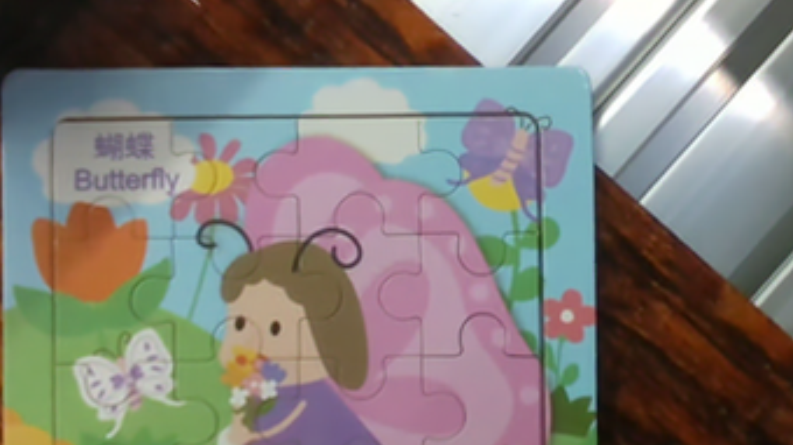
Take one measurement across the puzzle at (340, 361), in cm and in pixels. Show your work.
Physical size ≈ 14.7 cm
Edges: (6, 367), (593, 358)
Size in pixels = √((593 − 6)² + (367 − 358)²) = 587 px
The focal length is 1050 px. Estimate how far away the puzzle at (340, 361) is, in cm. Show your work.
Depth = focal length × physical size / size in pixels = 1050 × 14.7 / 587 = 26.3 cm
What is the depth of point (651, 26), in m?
0.28
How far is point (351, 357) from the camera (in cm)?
26.4
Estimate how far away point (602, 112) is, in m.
0.28
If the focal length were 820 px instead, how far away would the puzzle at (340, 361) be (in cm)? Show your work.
Depth = focal length × physical size / size in pixels = 820 × 14.7 / 587 = 20.5 cm
